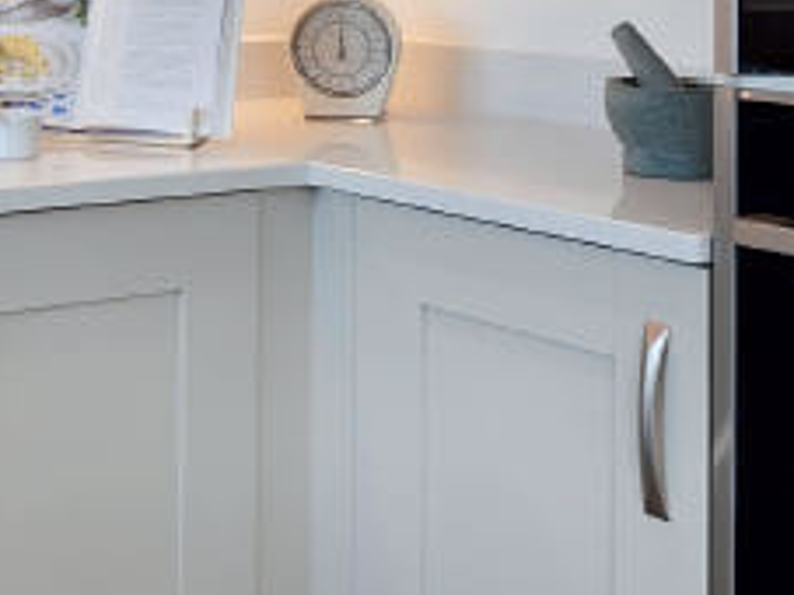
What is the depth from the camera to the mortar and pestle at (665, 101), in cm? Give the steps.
Edge pixels: (629, 22), (629, 175)
Real size parallel to the image plane ≈ 17.4 cm
Size in the image = 175 - 22 = 153 px
Focal length ≈ 1950 px
Depth = focal length · real size / size in the image = 1950 · 17.4 / 153 = 221.8 cm
